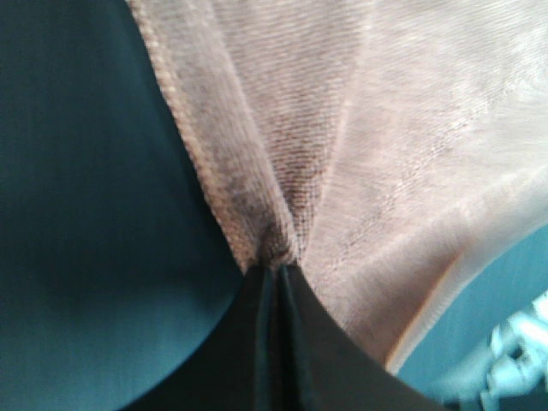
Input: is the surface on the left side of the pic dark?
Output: yes, dark blue-teal
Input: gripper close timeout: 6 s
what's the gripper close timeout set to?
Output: The gripper close timeout is 6 s.
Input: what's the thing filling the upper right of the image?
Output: It's a piece of pale pinkish-beige fabric with folds in it.
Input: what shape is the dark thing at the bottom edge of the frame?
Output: It's roughly triangular, narrowing to a point at the top.
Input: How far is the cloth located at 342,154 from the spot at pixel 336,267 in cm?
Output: 4.2
